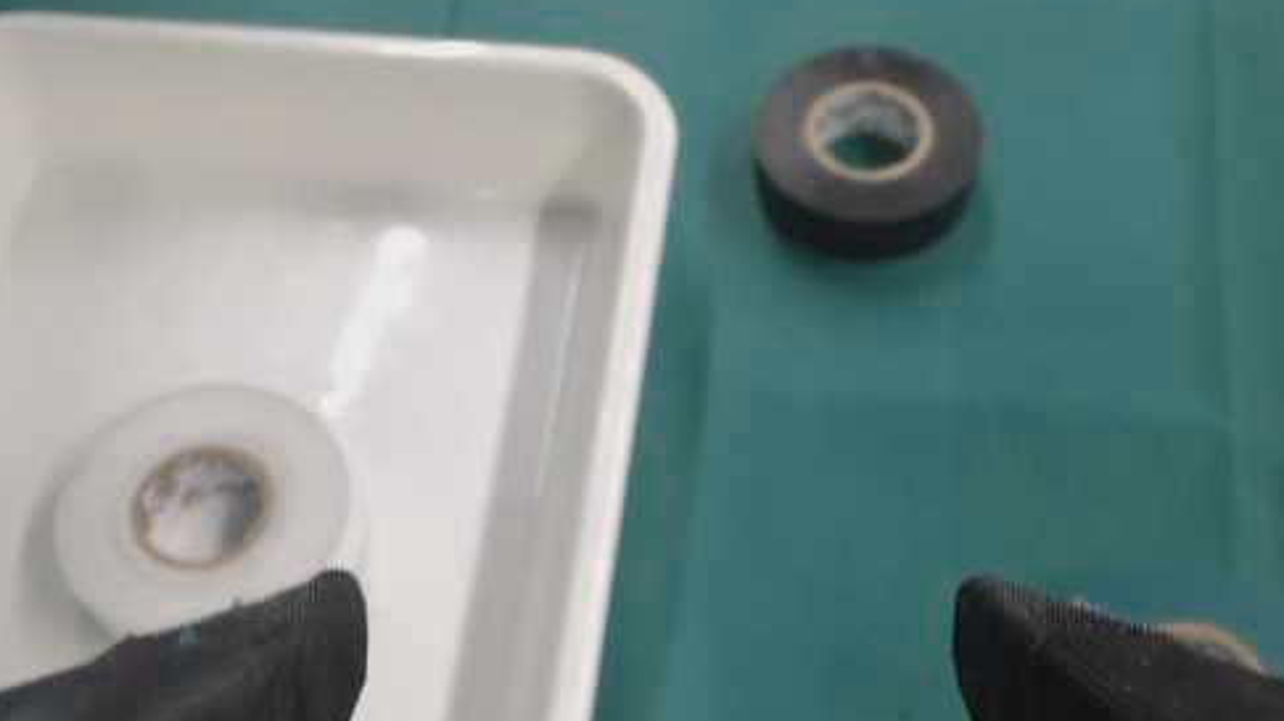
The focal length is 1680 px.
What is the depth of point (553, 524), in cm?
44.1
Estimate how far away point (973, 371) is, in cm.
47.6
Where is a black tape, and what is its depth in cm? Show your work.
Pixel: (867, 136)
Edges: (756, 151), (978, 151)
Size in the image = 978 − 756 = 222 px
Physical size ≈ 6.4 cm
Distance = focal length × physical size ÷ size in the image = 1680 × 6.4 ÷ 222 = 48.4 cm
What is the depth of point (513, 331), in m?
0.484
